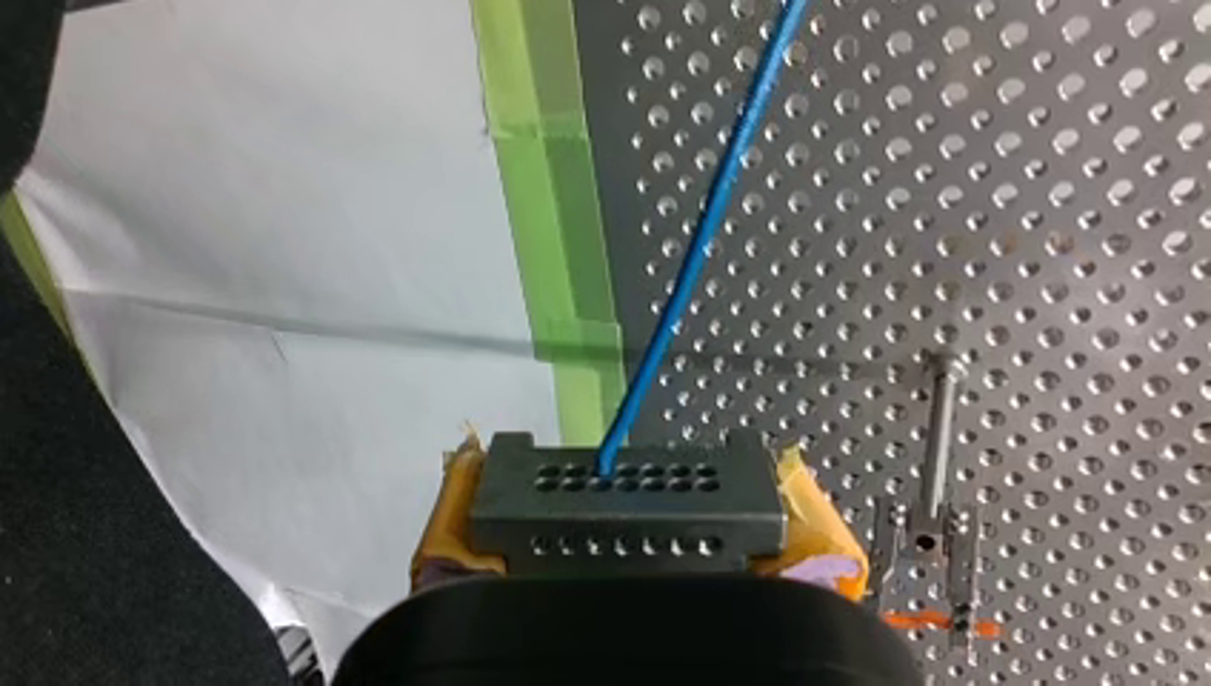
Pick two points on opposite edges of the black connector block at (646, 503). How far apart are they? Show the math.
Physical size ≈ 4.1 cm
Edge pixels: (471, 507), (780, 500)
Size in the image = √((780 − 471)² + (507 − 500)²) = 309 px
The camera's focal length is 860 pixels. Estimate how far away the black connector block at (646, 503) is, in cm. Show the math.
Depth = focal length × physical size / size in the image = 860 × 4.1 / 309 = 11.4 cm
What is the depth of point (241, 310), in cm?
53.5
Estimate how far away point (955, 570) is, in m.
0.259
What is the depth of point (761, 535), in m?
0.112
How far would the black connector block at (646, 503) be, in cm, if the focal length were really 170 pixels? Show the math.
Depth = focal length × physical size / size in the image = 170 × 4.1 / 309 = 2.3 cm
